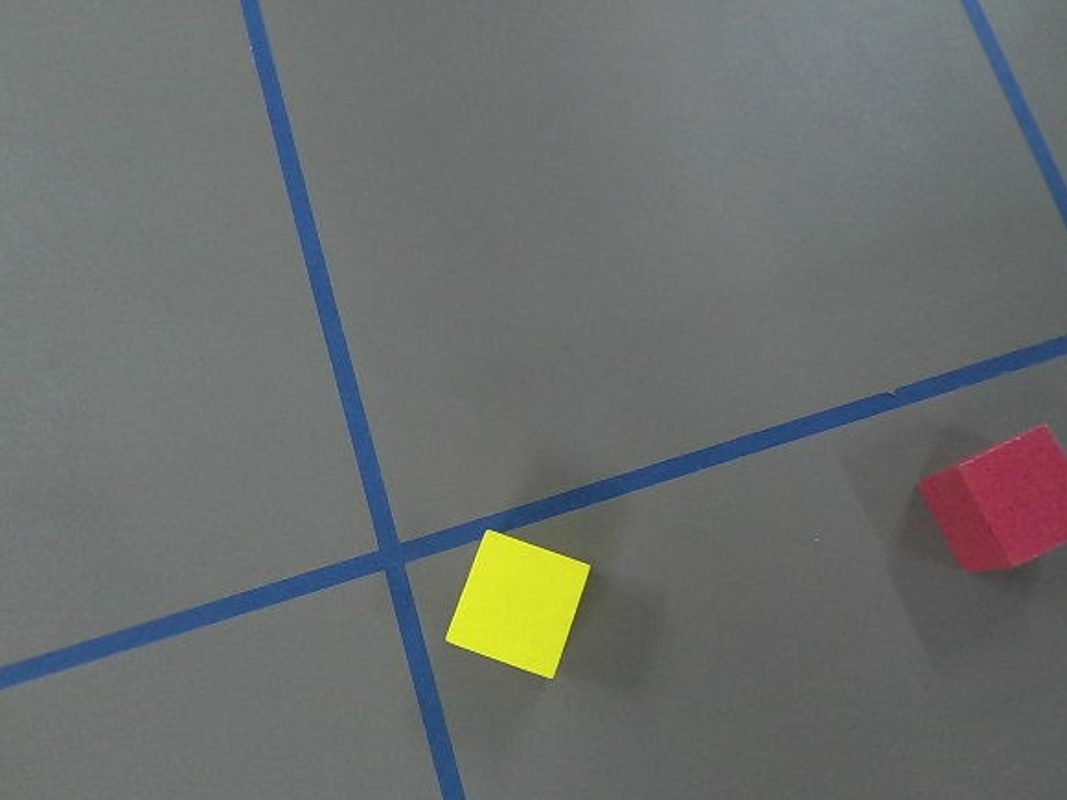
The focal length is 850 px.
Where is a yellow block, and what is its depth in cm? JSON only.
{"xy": [521, 593], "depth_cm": 37.9}
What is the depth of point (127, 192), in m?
0.467
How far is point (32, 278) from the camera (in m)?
0.455
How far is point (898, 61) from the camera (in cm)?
49.6
